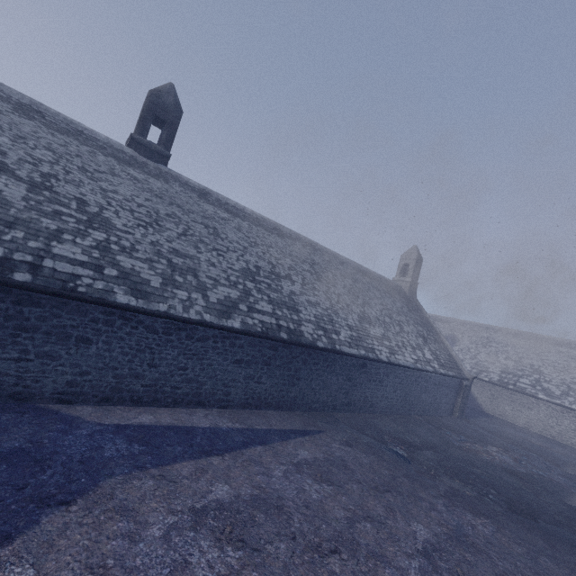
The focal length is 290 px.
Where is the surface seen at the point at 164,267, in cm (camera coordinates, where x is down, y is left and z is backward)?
(-69, 423, -984)

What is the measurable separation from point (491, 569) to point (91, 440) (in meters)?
9.05

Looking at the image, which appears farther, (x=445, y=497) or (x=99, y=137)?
(x=99, y=137)

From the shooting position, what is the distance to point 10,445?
5590mm

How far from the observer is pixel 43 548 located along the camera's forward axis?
3900 millimetres

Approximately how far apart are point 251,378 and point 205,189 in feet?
33.7

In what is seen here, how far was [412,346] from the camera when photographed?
740 inches

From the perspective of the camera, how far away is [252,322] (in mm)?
10734

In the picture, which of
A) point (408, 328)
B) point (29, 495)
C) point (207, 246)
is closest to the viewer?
point (29, 495)

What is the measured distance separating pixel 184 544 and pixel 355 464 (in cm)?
595

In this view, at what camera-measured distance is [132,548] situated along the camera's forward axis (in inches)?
168

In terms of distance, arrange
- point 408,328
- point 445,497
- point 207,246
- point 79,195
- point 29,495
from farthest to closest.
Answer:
point 408,328 → point 207,246 → point 79,195 → point 445,497 → point 29,495

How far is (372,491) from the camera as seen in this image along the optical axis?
7.70m

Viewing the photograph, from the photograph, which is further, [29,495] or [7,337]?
[7,337]

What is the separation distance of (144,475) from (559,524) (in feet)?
40.4

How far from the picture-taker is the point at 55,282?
718 cm

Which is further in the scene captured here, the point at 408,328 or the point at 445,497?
the point at 408,328

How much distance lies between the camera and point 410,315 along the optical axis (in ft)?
74.3

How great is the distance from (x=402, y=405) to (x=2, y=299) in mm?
18165

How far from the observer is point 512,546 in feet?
23.2

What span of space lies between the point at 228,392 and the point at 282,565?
6.00 m

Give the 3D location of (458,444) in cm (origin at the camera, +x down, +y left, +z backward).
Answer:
(779, -851, -1438)

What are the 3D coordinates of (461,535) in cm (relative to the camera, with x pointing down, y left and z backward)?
(595, -418, -694)
